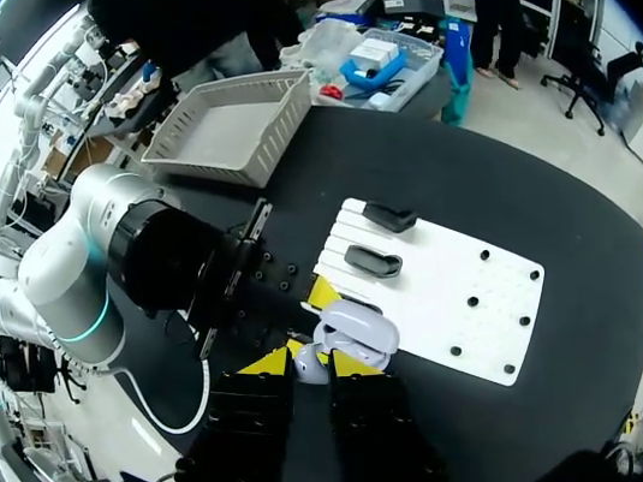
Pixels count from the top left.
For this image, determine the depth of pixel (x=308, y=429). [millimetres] 258
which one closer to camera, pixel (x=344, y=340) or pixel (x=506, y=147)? pixel (x=344, y=340)
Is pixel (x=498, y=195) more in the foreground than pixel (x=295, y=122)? Yes
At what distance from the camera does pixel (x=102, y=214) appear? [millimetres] 176
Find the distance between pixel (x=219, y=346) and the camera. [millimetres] 330
